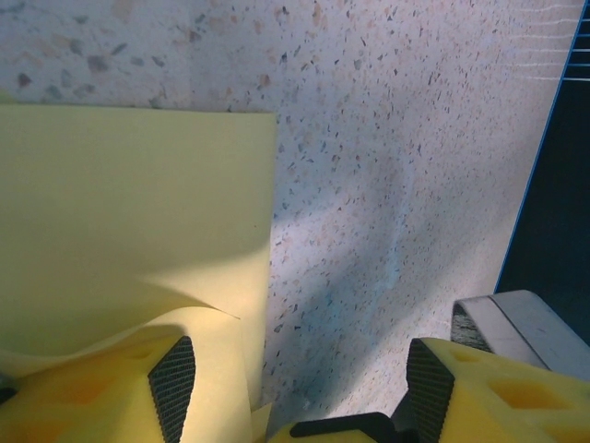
Q1. what depth is the paper seen at (139, 204) at
[inches]
A1. 3.0

Q2. what depth is the point at (560, 33) at
[inches]
A2. 14.3

Q3. what depth is the point at (300, 411) at
[inches]
A3. 6.4

